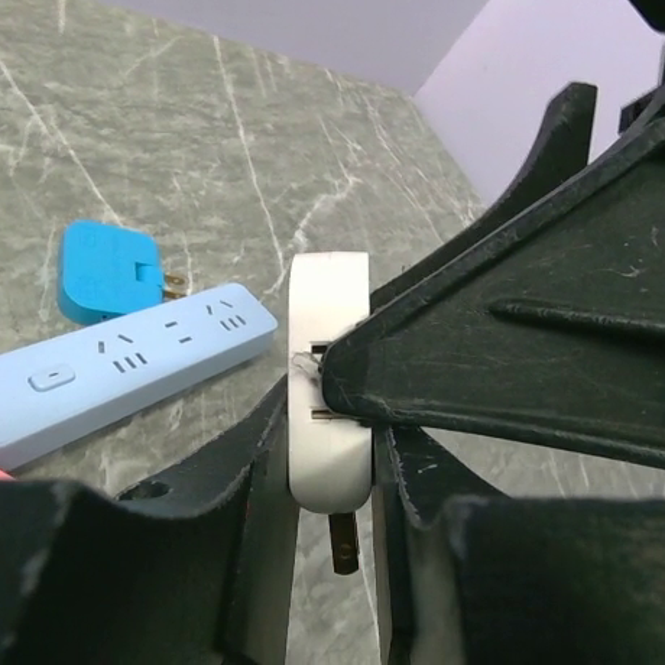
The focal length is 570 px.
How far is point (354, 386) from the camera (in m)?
0.106
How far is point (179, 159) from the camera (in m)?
0.439
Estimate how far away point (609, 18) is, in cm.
65.9
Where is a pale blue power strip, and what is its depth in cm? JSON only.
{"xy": [28, 401], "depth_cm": 24.2}
